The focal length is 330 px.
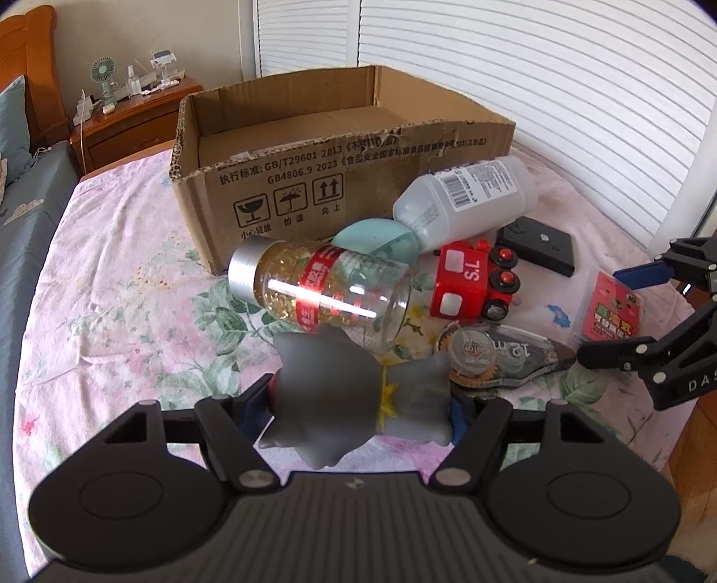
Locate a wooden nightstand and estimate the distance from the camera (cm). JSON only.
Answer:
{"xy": [135, 108], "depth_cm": 74.6}

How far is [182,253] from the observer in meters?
0.226

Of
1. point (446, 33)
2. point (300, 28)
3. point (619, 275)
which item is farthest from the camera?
point (300, 28)

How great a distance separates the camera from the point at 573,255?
0.782 ft

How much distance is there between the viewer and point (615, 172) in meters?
0.359

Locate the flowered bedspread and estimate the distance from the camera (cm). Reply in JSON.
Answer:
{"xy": [112, 292], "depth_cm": 20.0}

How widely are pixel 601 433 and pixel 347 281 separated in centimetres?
11.8

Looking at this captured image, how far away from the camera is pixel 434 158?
0.215 m

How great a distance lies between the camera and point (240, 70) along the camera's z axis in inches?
46.86

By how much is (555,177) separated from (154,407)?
1.337ft

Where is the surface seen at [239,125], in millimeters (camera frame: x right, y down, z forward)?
(-141, -215, 352)

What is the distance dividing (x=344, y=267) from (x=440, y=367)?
0.063 m

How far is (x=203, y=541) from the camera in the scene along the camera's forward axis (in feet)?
0.131

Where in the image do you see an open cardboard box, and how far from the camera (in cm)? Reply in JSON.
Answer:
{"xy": [341, 180], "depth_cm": 19.8}

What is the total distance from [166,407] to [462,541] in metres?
0.163

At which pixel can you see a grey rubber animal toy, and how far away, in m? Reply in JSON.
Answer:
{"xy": [345, 399], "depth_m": 0.120}

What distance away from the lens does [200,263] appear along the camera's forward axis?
0.216 meters

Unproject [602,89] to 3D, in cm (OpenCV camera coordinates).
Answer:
(35.5, -30.4, 30.6)

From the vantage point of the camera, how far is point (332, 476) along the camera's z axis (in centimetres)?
6.0

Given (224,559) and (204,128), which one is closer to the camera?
(224,559)

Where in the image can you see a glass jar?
[323, 292]

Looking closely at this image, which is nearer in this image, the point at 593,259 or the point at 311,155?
the point at 311,155
